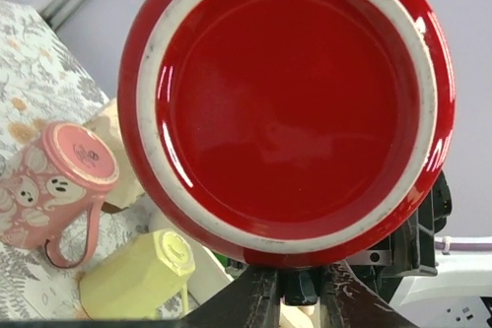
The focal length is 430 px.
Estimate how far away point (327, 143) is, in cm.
10.4
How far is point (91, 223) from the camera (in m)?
0.431
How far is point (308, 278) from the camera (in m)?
0.118
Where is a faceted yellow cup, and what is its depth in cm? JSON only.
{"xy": [136, 273], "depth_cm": 44.2}
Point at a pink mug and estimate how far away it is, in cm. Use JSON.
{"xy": [47, 194], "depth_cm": 40.0}
